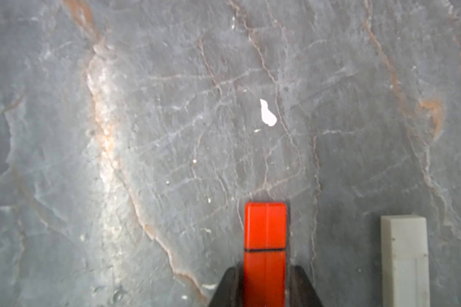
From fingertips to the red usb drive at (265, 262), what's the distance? 0.9 cm
